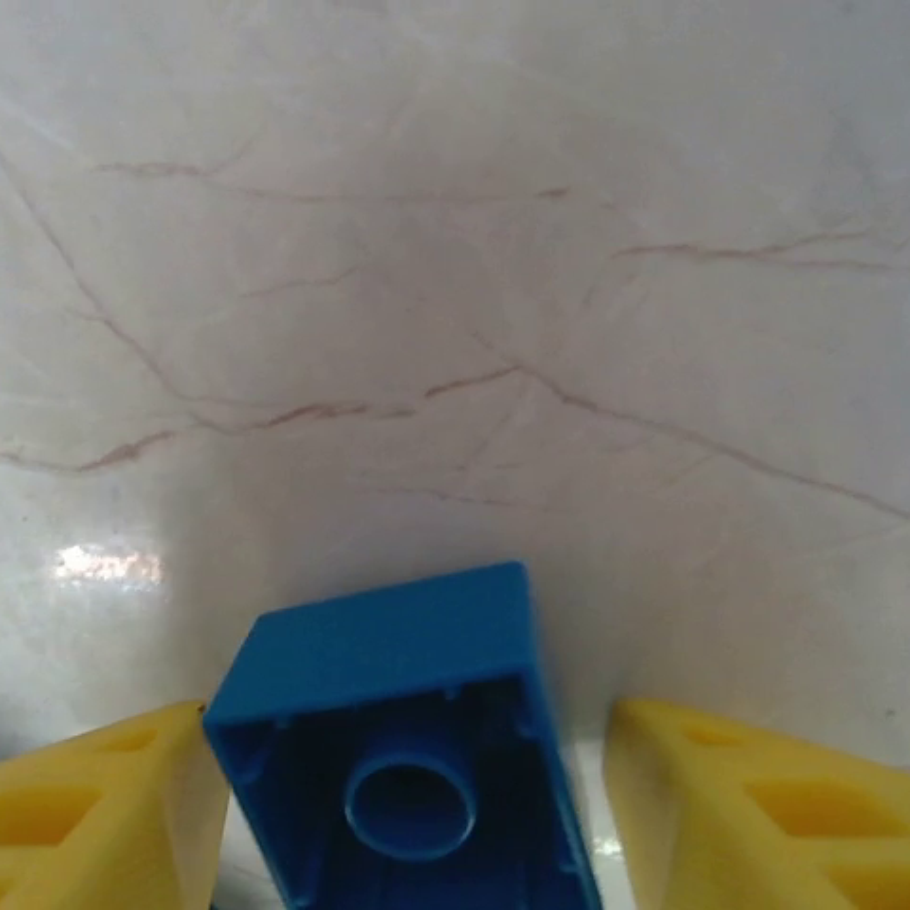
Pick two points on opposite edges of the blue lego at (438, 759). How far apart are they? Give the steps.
Real size ≈ 3.3 cm
Opposite edges: (239, 805), (557, 733)
Apparent size = √((557 − 239)² + (805 − 733)²) = 326 px
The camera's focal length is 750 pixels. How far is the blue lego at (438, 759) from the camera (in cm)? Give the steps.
Depth = focal length × real size ÷ apparent size = 750 × 3.3 ÷ 326 = 7.6 cm
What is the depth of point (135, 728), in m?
0.081
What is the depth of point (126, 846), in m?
0.062
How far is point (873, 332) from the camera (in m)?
0.073
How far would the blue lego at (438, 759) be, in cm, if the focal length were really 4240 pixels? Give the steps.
Depth = focal length × real size ÷ apparent size = 4240 × 3.3 ÷ 326 = 42.9 cm
